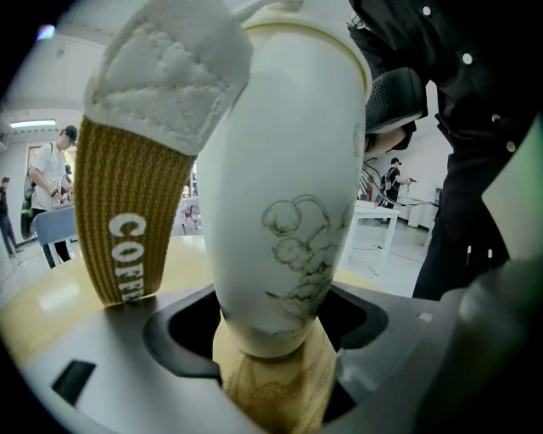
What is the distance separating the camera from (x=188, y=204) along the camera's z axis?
2.055 meters
